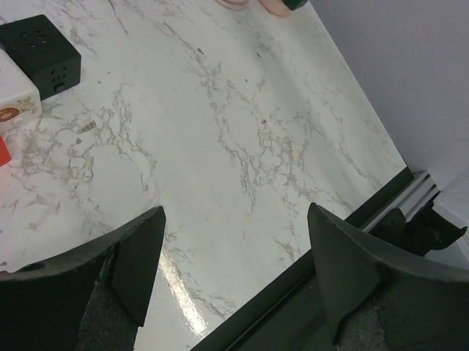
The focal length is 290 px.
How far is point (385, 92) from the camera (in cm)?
74.1
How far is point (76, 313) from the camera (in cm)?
6.9
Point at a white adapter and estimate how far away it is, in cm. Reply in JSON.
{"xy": [15, 99], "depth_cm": 28.1}
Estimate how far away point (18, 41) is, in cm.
29.4
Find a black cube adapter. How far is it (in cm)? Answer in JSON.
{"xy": [40, 55], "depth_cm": 30.0}
